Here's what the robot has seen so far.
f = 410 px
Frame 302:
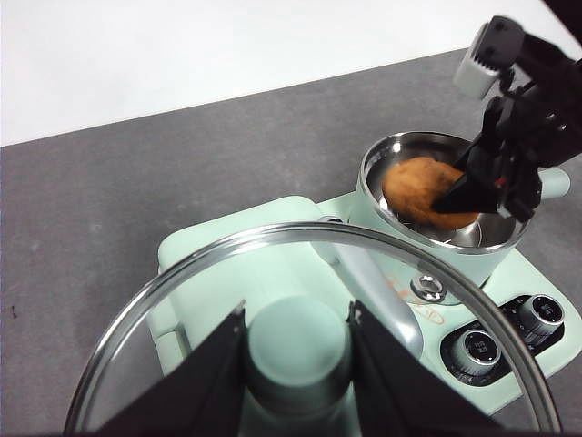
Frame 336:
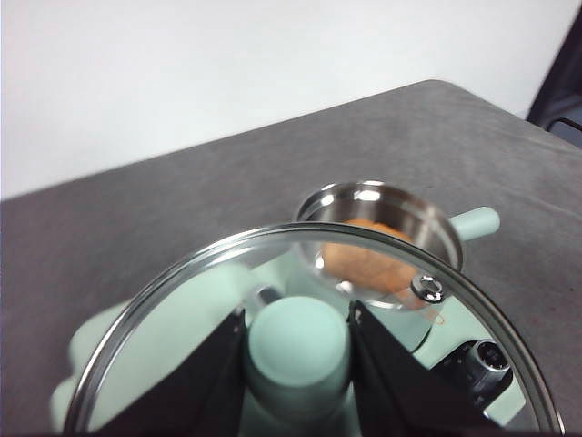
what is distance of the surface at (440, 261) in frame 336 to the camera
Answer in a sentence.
Its depth is about 17.0 centimeters.
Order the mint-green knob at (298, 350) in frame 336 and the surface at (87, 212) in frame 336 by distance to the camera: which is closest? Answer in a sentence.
That would be the mint-green knob at (298, 350) in frame 336.
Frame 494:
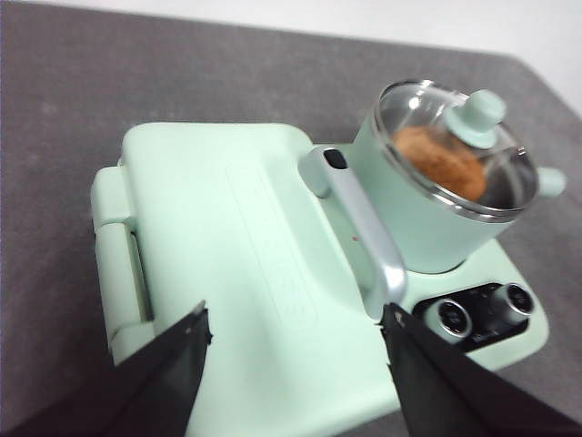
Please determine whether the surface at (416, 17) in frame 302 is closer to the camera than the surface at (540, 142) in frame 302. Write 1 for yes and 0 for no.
0
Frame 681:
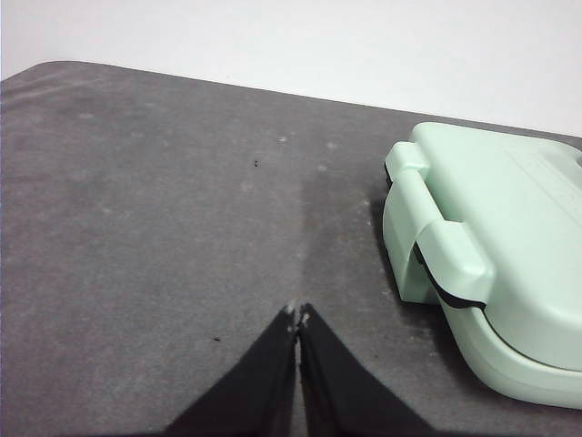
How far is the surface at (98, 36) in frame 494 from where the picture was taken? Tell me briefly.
Roughly 51.5 centimeters.
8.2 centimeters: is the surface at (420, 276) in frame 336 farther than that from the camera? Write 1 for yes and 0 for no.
1
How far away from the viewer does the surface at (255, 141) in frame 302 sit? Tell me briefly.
Roughly 62.2 centimeters.
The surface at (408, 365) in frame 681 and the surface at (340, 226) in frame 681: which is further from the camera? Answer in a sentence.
The surface at (340, 226) in frame 681 is deeper.
